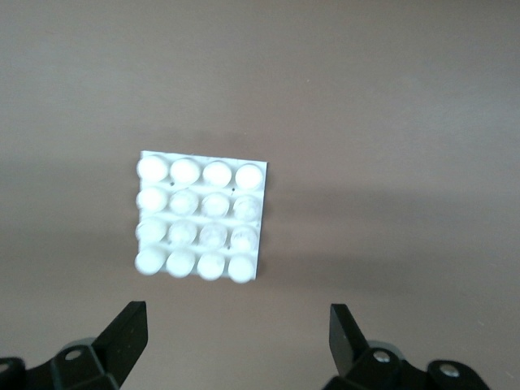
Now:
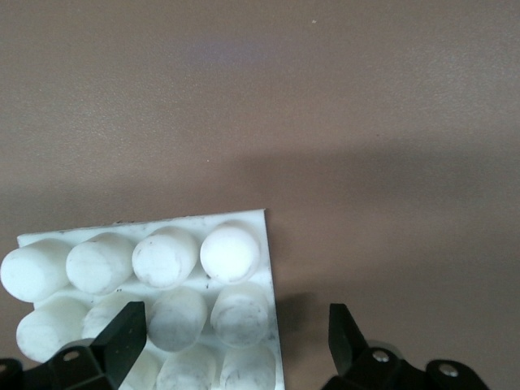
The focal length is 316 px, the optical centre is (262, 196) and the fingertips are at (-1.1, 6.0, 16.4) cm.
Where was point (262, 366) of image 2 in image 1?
[252, 233]
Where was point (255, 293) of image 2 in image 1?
[255, 198]
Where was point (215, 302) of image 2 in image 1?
[236, 200]
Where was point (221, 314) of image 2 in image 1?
[239, 204]
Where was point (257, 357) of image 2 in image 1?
[250, 229]
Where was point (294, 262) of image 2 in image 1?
[276, 191]
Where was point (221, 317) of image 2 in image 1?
[239, 205]
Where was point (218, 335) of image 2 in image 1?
[235, 214]
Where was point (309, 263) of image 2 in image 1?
[283, 192]
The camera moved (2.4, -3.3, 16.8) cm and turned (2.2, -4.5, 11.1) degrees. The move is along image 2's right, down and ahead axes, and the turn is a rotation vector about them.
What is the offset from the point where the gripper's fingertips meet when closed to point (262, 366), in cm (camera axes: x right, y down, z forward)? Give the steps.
In image 1: (252, 233)
Lens distortion: small
Corrected for the turn = (252, 233) rotated by (-2.2, 4.5, -11.1) degrees = (285, 244)
Parallax in y = 244 - 366 = -122 px
Pixels from centre = 244 - 196 = 48 px
Depth = (focal length * move down - pixels from centre * move ahead) / parallax = (316 * (-3.3) - 48 * 16.8) / (-122) = (-1042.8 - 806.4) / (-122) = -1849.2 / (-122) = 15.2 cm
Right of the camera = (x - centre x) * depth / focal length = (262 - 262) * 15.2 / 316 = 0.0 cm
Down from the camera = (y - centre y) * depth / focal length = (366 - 196) * 15.2 / 316 = 8.2 cm
Offset = (right, down, depth) - fingertips = (0.0, 8.2, 15.2) - (-1.1, 6.0, 16.4) = (1.1, 2.2, -1.2) cm
Between the fingers? no
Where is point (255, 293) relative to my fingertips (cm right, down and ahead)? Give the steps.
In image 1: (255, 198)
Lens distortion: small
Corrected for the turn = (255, 198) rotated by (-2.2, 4.5, -11.1) degrees = (281, 209)
Parallax in y = 209 - 293 = -84 px
Pixels from centre = 209 - 196 = 13 px
Depth = (focal length * move down - pixels from centre * move ahead) / parallax = (316 * (-3.3) - 13 * 16.8) / (-84) = (-1042.8 - 218.4) / (-84) = -1261.2 / (-84) = 15.0 cm
Right of the camera = (x - centre x) * depth / focal length = (255 - 262) * 15.0 / 316 = -0.3 cm
Down from the camera = (y - centre y) * depth / focal length = (293 - 196) * 15.0 / 316 = 4.6 cm
Offset = (right, down, depth) - fingertips = (-0.3, 4.6, 15.0) - (-1.1, 6.0, 16.4) = (0.8, -1.4, -1.4) cm
Between the fingers? maybe
